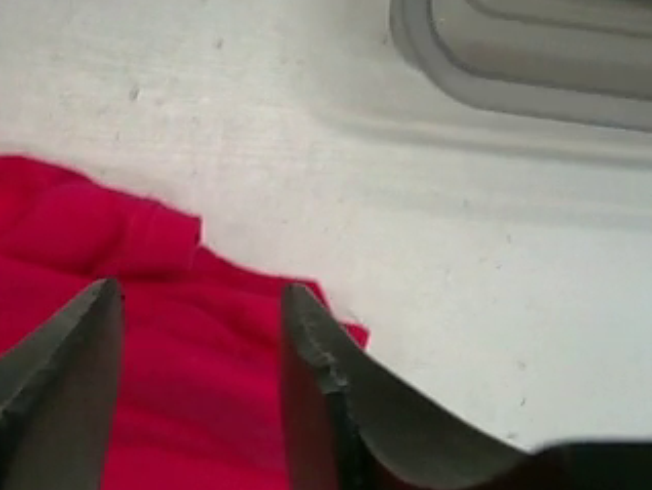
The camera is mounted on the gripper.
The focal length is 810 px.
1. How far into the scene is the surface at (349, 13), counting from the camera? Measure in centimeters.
That's 39.3 centimeters.
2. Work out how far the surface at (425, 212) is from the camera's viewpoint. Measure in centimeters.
41.2 centimeters.
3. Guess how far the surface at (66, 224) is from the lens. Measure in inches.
About 12.8 inches from the camera.
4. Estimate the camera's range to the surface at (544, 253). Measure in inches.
Roughly 17.0 inches.
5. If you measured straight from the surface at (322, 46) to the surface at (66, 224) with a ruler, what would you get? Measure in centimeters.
Straight line: 15.2 centimeters.
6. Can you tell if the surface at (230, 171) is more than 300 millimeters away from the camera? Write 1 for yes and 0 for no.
1
